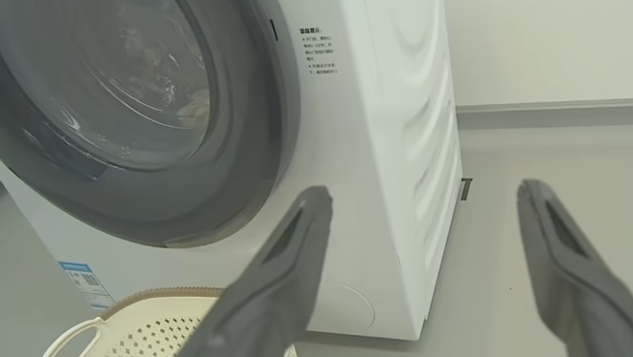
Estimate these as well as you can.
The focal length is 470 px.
In this photo, of the spot at (98, 63) and the spot at (287, 146), the more distant one is the spot at (98, 63).
The scene depth at the spot at (60, 306) is 41.1 in.
Depth comparison of the spot at (299, 53) and the spot at (9, 121): the farther is the spot at (9, 121).
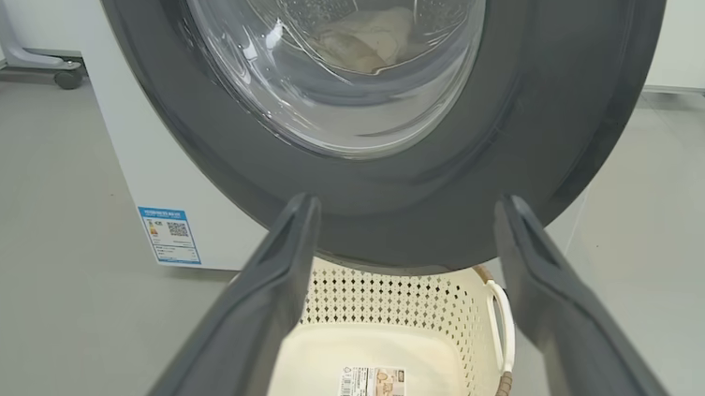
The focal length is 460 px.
In this photo, of the spot at (1, 214) and the spot at (175, 332), the more distant one is the spot at (1, 214).
The scene depth at the spot at (186, 214) is 26.1 in.
Depth comparison of the spot at (617, 100) and the spot at (192, 376): the farther is the spot at (617, 100).
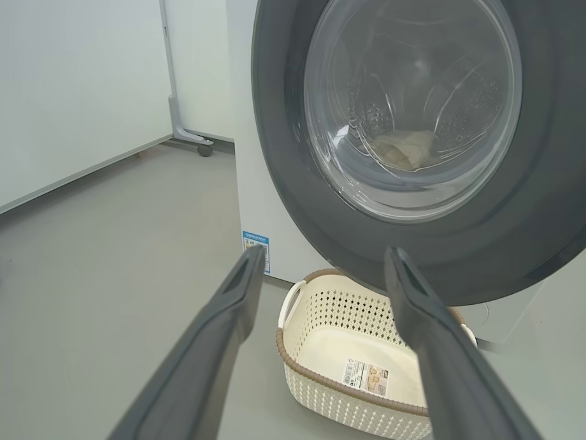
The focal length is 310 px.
In this photo, of the spot at (121, 178) and the spot at (46, 418), the more distant one is the spot at (121, 178).
The scene depth at the spot at (546, 215) is 10.0 in.
Depth comparison of the spot at (83, 43) and the spot at (292, 432): the farther is the spot at (83, 43).
